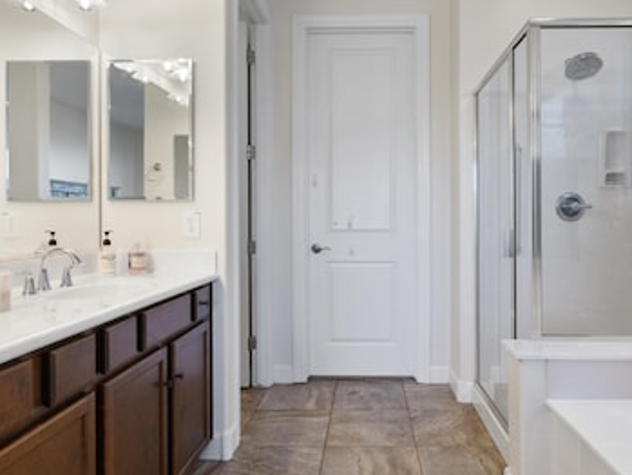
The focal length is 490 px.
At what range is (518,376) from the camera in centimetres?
166

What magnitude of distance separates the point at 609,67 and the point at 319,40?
70.2 inches

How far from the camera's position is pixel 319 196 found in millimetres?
3244

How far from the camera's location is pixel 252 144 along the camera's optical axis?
3.17 meters

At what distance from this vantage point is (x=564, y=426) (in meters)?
1.52

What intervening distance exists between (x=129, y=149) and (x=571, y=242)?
2.00 m

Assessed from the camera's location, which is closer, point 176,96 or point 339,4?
point 176,96

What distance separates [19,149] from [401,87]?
86.1 inches

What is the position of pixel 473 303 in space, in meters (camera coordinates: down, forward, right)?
(0.38, 2.79, 0.92)

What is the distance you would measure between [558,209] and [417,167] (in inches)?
48.2

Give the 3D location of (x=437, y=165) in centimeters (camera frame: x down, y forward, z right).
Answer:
(-46, 309, 79)

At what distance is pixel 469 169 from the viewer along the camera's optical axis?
279 cm

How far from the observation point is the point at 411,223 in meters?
3.17

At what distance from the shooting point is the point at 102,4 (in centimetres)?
209

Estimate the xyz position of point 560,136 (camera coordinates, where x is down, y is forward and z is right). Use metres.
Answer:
(-0.44, 2.06, 1.08)

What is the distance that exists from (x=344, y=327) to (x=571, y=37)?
2128 mm

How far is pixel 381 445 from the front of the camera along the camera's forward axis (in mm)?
2329

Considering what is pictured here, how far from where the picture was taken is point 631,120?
2138 millimetres

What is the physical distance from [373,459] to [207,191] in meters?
1.40

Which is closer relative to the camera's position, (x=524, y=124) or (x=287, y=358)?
(x=524, y=124)

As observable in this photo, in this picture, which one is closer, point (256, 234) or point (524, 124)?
point (524, 124)
